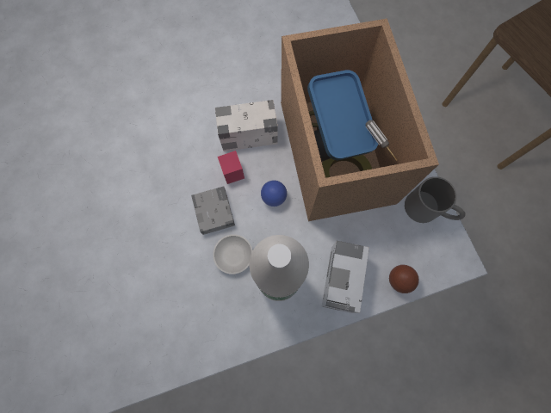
Prompt: Camera distance of the box at (247, 125)?
[A] 126.3 centimetres [B] 76.8 centimetres
Response: B

Prompt: camera to the mug at (434, 199) longer than camera to point (540, 95)?
[A] Yes [B] No
Response: B

Prompt: How far does the box at (247, 125) sit from the bowl at (232, 254)?
[A] 27.4 centimetres [B] 15.3 centimetres
Response: A

